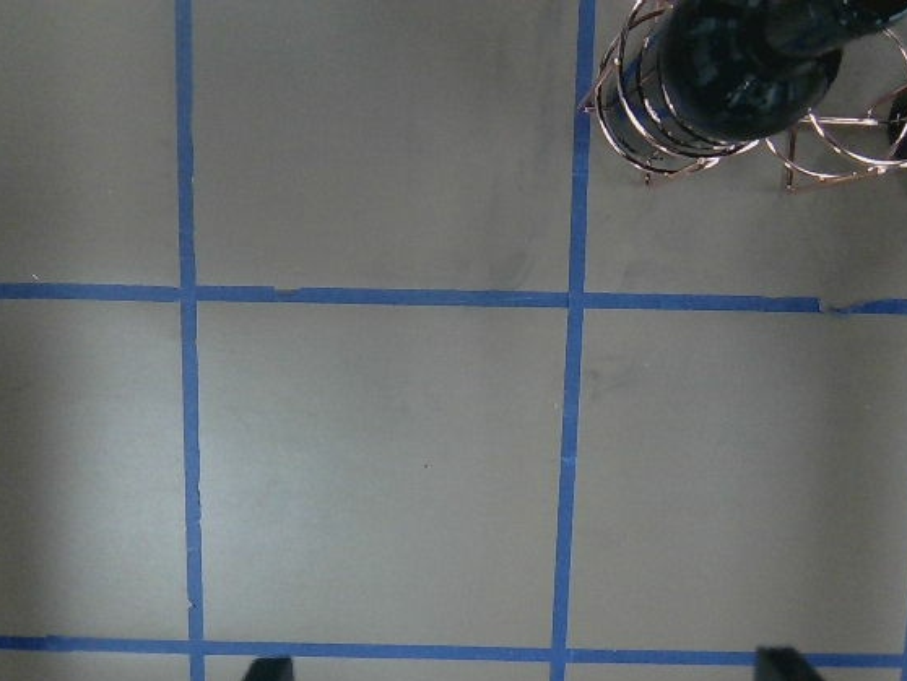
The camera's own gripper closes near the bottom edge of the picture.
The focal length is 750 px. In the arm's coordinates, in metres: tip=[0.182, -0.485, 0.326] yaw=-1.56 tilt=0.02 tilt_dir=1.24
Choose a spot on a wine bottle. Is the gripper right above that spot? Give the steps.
Wine bottle: at (729, 72)
Where the gripper would land: (491, 436)
Gap right in the picture ≈ 0.089 m
Gap up in the picture ≈ 0.167 m
Picture right, in the arm's axes = (cos(yaw), sin(yaw)) = (cos(-1.56), sin(-1.56)) = (0.011, -1.000)
Picture up, in the arm's axes = (-sin(yaw), cos(yaw)) = (1.000, 0.011)
Move = gap right × picture right + gap up × picture up = 0.089 × (0.011, -1.000) + 0.167 × (1.000, 0.011) = (0.168, -0.087) m
Target = tip + move = (0.182, -0.485) + (0.168, -0.087) = (0.350, -0.572) m
Distance to move = √(0.168² + (-0.087)²) = 0.189 m
Lined up (within 0.02 m)? 0.189 ≥ 0.02, so no
